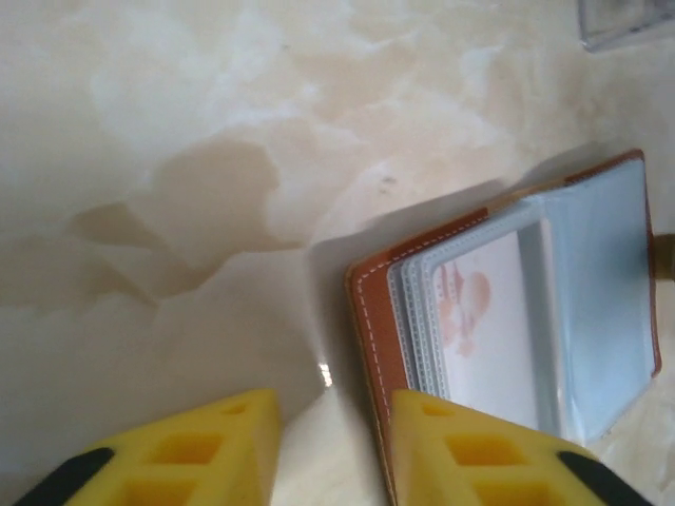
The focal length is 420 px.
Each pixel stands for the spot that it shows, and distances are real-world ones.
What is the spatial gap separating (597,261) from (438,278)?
7.9 cm

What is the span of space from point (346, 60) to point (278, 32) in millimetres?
18

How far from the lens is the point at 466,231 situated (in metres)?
0.110

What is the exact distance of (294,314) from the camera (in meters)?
0.097

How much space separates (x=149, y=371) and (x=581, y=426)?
144 millimetres

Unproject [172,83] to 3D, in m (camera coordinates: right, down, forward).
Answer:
(-0.030, -0.033, 0.078)

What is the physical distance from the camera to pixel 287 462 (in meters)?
0.098

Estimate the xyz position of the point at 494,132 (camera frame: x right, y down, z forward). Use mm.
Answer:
(52, -40, 132)

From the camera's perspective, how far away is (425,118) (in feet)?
0.377

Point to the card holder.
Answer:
[596, 285]

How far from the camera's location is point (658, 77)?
7.78 inches

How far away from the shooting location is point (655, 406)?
0.733 feet

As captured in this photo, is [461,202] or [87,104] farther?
[461,202]

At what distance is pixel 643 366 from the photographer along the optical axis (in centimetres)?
17.4

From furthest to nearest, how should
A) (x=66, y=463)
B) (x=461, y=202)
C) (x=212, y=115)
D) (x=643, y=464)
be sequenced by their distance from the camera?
(x=643, y=464)
(x=461, y=202)
(x=212, y=115)
(x=66, y=463)

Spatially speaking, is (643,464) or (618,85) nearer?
(618,85)

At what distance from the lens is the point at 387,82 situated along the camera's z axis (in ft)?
0.351

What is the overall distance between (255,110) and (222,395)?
6.1cm
